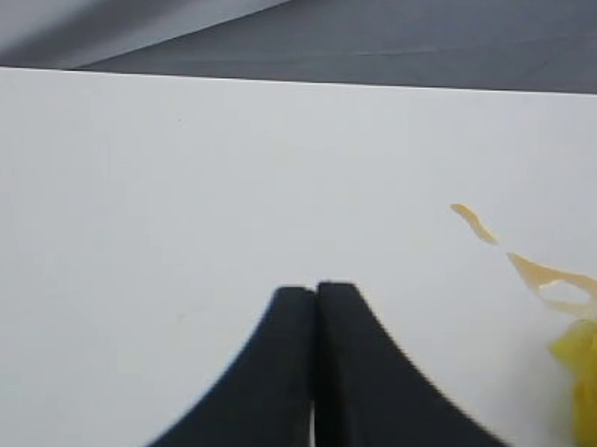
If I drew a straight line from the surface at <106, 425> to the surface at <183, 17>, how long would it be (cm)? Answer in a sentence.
They're about 71.8cm apart.
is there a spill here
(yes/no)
Yes.
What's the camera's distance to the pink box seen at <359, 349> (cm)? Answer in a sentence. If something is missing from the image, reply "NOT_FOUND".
NOT_FOUND
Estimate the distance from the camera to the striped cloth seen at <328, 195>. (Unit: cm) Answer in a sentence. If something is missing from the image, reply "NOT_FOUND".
NOT_FOUND
